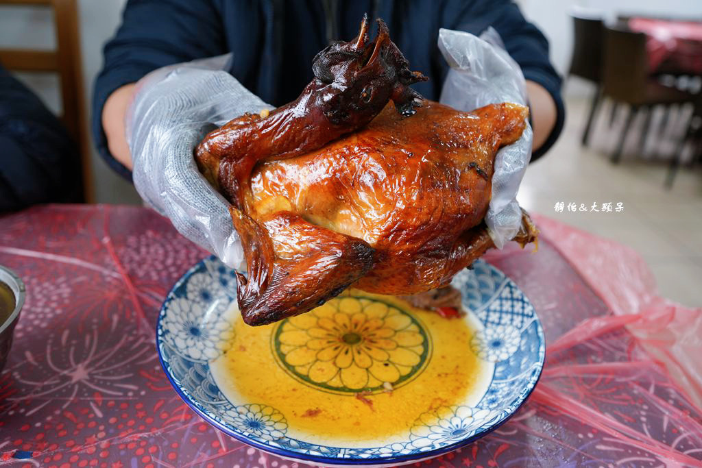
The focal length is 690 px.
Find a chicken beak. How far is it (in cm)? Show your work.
Position in the image: (379, 42)
Endpoints: (370, 66), (384, 23)
Size in pixels = sqrt((384 - 370)^2 + (66 - 23)^2) = 45 px
Real size ≈ 3.2 cm
Distance from the camera = focal length * real size / size in pixels = 690 * 3.2 / 45 = 49.1 cm
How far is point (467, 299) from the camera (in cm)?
69.5
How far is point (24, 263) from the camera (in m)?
0.723
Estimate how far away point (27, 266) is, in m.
0.717
